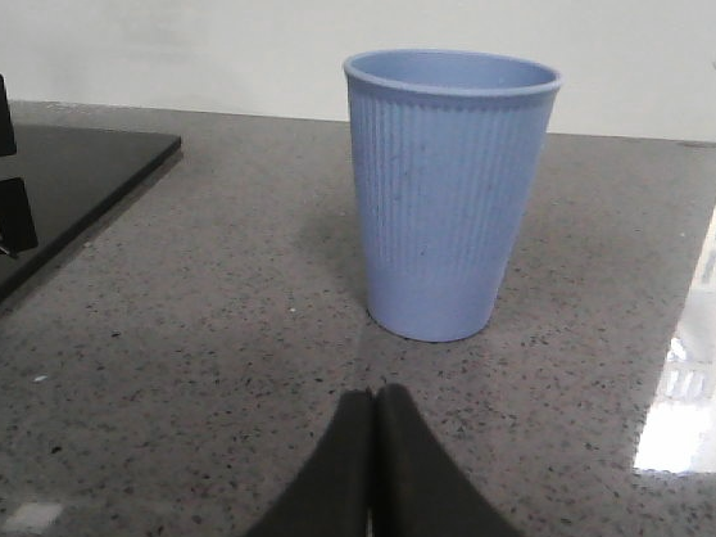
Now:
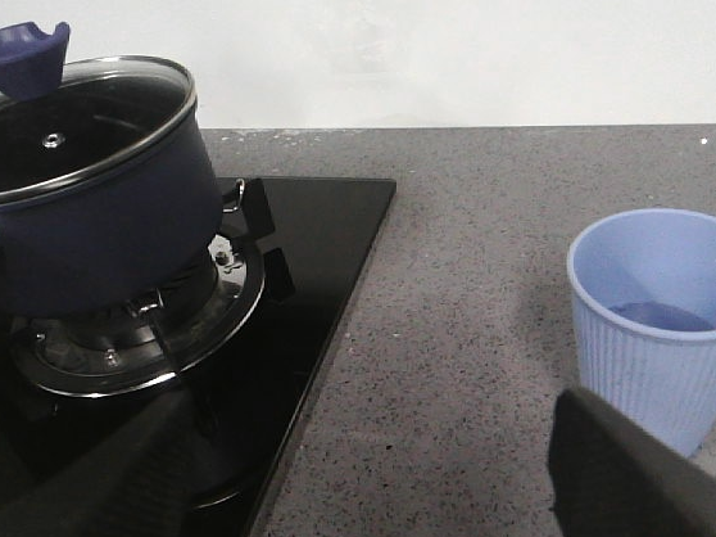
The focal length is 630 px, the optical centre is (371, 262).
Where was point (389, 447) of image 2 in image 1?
[116, 335]
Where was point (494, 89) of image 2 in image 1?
[297, 75]
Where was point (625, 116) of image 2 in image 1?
hidden
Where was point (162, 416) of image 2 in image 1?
on the gripper
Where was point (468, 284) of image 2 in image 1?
[250, 213]
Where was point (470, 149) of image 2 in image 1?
[269, 128]
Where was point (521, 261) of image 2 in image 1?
[311, 199]
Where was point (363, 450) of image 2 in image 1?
[78, 338]
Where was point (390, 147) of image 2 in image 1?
[182, 121]
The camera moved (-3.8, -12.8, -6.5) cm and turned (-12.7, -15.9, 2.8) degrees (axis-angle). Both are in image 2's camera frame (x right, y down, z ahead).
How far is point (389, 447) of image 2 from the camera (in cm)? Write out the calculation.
Match in image 1: (116, 335)
Lens distortion: small
Corrected for the turn = (116, 335) rotated by (12.7, 15.9, -2.8) degrees = (304, 201)
Shift in y = 201 - 447 = -246 px
Pixels from centre = 201 - 262 = -61 px
Depth = (focal length × move down - pixels from centre × move ahead) / shift = (630 × (-12.8) - (-61) × (-6.5)) / (-246) = (-8064 - 396.5) / (-246) = -8460.5 / (-246) = 34.4 cm
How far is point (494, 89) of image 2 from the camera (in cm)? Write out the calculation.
Match in image 1: (297, 75)
Lens distortion: small
Corrected for the turn = (297, 75) rotated by (12.7, 15.9, -2.8) degrees = (461, -93)
Shift in y = -93 - 89 = -182 px
Pixels from centre = -93 - 262 = -355 px
Depth = (focal length × move down - pixels from centre × move ahead) / shift = (630 × (-12.8) - (-355) × (-6.5)) / (-182) = (-8064 - 2307.5) / (-182) = -10371.5 / (-182) = 57.0 cm
